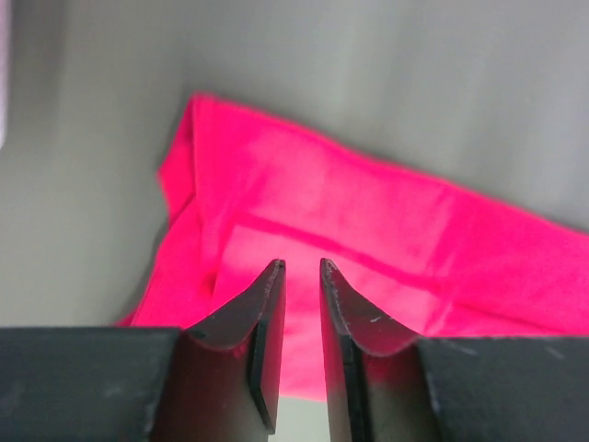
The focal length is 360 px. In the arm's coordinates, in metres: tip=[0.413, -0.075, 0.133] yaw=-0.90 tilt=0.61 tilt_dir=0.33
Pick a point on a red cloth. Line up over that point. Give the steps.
Red cloth: at (367, 212)
Spot straight below the gripper: (270, 207)
Offset right in the picture ≈ 0.071 m
Offset up in the picture ≈ -0.008 m
Picture right, in the arm's axes = (cos(yaw), sin(yaw)) = (cos(-0.90), sin(-0.90)) = (0.622, -0.783)
Picture up, in the arm's axes = (-sin(yaw), cos(yaw)) = (0.783, 0.622)
Move = offset right * picture right + offset up * picture up = 0.071 * (0.622, -0.783) + (-0.008) * (0.783, 0.622) = (0.038, -0.061) m
New position = tip + move = (0.413, -0.075) + (0.038, -0.061) = (0.451, -0.136) m
Distance to move = sqrt(0.038^2 + (-0.061)^2) = 0.072 m
Lined up before the move (within 0.02 m)? 0.072 >= 0.02, so no
